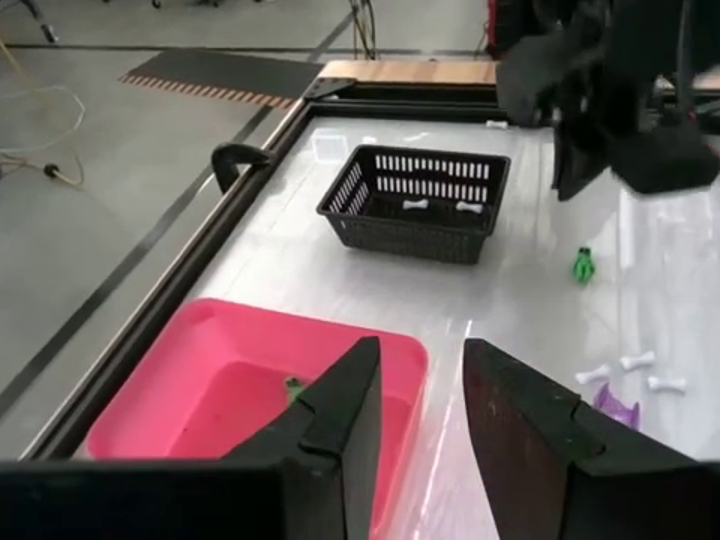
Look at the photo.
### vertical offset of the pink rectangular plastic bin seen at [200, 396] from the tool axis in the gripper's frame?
down by 0.158 metres

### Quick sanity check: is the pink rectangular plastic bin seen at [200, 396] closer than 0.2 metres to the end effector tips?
nope

